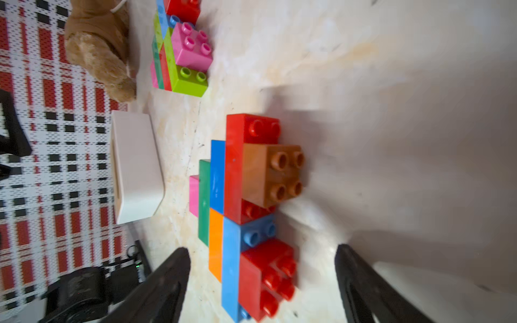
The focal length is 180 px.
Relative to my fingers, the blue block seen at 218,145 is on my left.
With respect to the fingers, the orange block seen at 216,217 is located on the left.
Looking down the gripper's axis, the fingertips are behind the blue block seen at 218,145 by 5.5 centimeters.
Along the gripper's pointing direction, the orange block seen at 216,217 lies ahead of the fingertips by 3.5 centimeters.
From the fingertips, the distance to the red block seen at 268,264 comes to 1.0 centimeters.
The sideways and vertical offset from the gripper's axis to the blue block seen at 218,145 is 3.0 centimeters to the left and 3.9 centimeters up.
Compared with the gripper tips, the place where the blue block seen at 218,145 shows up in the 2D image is higher.
